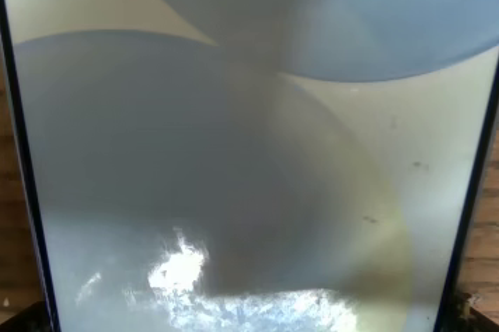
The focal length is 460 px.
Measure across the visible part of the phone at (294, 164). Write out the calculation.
True size ~ 7.5 cm
Opposite edges: (21, 164), (484, 164)
Apparent size = 484 - 21 = 463 px
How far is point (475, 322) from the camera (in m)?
0.079
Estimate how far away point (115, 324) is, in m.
0.086
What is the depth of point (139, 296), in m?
0.083
